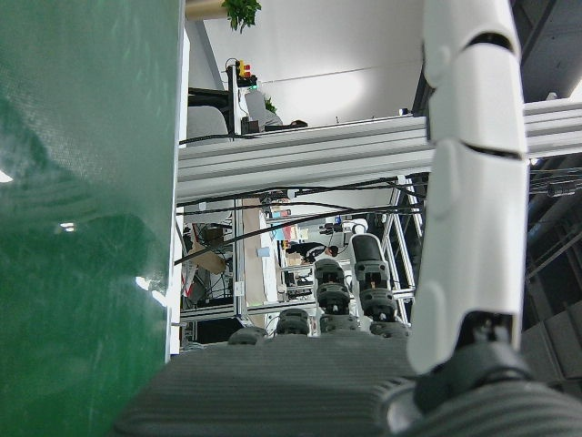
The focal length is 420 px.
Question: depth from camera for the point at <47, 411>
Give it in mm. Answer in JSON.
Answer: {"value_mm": 141}

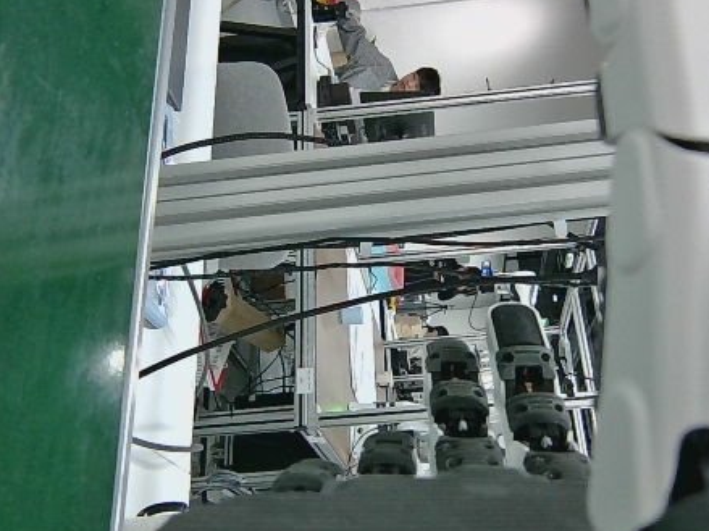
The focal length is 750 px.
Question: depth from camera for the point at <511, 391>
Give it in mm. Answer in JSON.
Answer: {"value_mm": 243}

